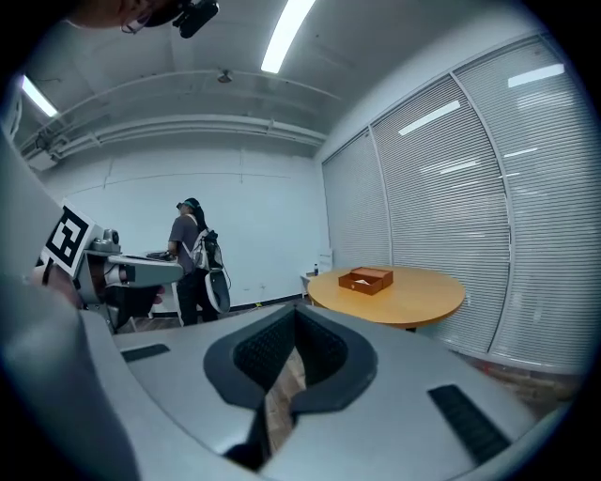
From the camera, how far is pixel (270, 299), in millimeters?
2256 mm
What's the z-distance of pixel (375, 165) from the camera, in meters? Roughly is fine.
1.48 m
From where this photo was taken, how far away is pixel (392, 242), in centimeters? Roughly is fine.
137 cm
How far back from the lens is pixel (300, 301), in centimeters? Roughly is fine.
237 cm
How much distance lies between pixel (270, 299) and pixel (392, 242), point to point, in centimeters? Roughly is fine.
199 cm
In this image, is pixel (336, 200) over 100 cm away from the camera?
yes
